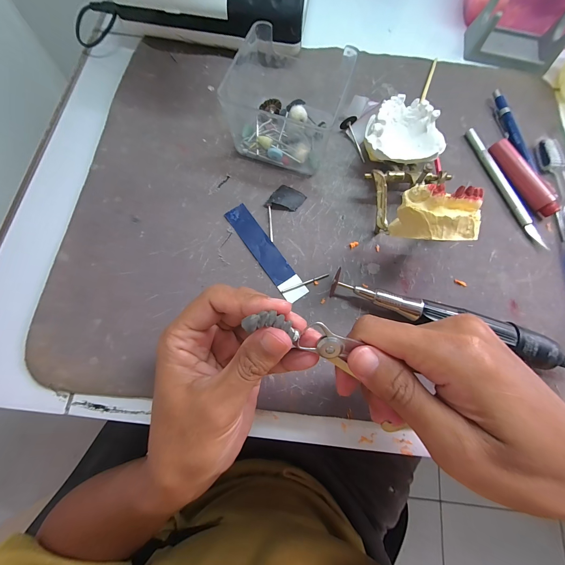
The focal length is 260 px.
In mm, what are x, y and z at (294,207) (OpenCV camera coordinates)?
(11, -70, 244)

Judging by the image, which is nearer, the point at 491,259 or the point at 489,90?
the point at 491,259

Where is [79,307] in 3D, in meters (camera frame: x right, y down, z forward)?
(-0.165, 0.021, 0.211)

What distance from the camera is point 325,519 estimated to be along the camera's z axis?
0.342 metres

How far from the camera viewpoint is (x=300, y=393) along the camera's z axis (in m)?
0.202

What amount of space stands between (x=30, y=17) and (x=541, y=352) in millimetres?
739

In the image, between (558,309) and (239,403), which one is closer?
(239,403)

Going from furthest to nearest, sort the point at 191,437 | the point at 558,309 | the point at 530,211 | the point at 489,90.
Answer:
the point at 489,90
the point at 530,211
the point at 558,309
the point at 191,437

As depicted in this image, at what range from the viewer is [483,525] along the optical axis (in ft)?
3.077

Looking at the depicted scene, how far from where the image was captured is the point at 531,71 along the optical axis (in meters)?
0.308

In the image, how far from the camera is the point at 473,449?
107mm

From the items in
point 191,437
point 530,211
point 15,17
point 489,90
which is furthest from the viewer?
point 15,17

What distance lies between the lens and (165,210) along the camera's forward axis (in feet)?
0.793

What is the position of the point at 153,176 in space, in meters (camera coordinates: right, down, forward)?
(-0.125, -0.102, 0.250)

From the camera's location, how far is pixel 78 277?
0.216m

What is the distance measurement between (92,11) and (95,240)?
27.4 cm

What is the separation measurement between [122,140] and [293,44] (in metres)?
0.201

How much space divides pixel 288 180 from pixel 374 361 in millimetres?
192

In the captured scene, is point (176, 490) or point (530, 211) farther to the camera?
point (530, 211)

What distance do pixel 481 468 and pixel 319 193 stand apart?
0.223 meters

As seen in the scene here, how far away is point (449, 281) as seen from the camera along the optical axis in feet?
0.759

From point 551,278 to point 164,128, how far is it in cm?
39.7

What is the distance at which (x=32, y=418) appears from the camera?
459mm
